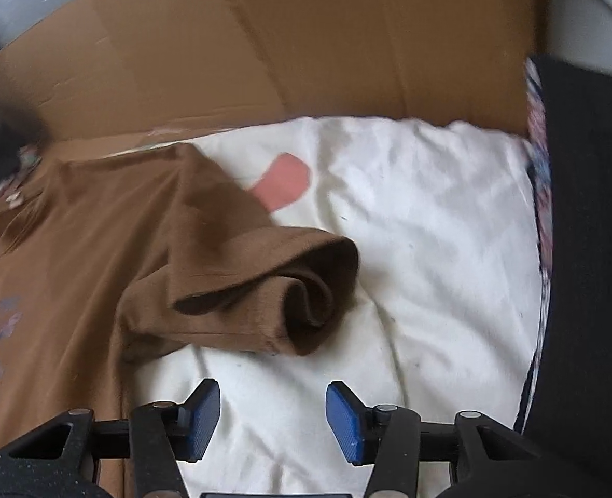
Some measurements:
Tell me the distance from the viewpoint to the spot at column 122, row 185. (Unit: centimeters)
35.6cm

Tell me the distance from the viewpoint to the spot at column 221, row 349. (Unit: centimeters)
21.5cm

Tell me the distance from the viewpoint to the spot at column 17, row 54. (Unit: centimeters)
42.6cm

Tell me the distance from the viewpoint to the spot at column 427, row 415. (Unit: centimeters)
16.3cm

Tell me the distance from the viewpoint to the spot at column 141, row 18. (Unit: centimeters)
32.5cm

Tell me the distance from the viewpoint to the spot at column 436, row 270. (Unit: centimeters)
21.0cm

